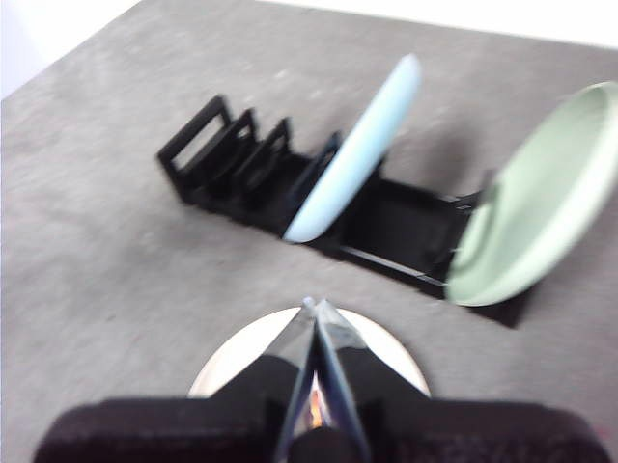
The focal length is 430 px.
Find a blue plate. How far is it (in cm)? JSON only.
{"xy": [362, 145], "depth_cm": 31.6}
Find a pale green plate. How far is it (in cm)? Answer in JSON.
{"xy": [541, 203], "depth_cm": 35.9}
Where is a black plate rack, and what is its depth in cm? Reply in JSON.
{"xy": [223, 159], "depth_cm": 52.0}
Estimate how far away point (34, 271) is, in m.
0.502
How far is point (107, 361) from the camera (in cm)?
42.4
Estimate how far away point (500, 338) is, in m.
0.389
